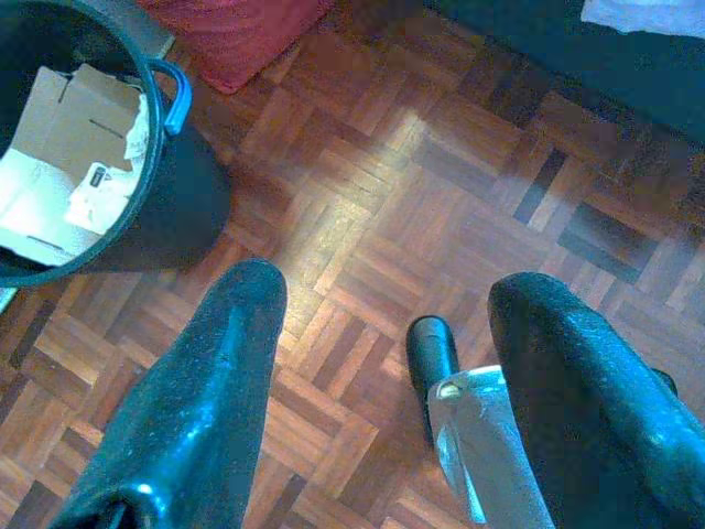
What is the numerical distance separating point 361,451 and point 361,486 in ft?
0.168

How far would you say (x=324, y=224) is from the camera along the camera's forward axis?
2.249 feet

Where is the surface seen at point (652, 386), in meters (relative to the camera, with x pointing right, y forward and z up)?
(0.041, 0.060, -0.017)

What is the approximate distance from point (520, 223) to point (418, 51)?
12.26 inches

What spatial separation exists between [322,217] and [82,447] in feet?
1.722

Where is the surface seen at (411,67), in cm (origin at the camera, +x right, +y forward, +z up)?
(9.3, 69.0, 30.5)

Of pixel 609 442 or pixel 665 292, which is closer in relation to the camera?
pixel 609 442

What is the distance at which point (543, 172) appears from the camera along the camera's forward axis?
0.659 metres

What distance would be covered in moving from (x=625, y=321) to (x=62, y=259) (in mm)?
757

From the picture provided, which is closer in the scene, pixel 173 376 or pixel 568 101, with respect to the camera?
pixel 173 376

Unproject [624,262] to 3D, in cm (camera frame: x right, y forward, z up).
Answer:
(39.7, 63.9, 0.0)

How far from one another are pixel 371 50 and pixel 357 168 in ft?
0.629

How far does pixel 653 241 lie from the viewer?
2.094 ft

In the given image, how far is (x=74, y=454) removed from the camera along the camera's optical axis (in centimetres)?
69.6

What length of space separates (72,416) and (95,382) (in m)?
0.064

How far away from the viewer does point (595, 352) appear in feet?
0.217

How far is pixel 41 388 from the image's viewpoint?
27.93 inches

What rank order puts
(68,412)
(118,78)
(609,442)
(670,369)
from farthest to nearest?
(68,412) → (670,369) → (118,78) → (609,442)

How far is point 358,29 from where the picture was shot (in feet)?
2.308

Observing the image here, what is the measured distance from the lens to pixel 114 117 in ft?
1.747

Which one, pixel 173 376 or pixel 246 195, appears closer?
pixel 173 376

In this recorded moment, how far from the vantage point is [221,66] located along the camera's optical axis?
655 mm

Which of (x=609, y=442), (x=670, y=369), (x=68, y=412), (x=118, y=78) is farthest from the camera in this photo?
(x=68, y=412)
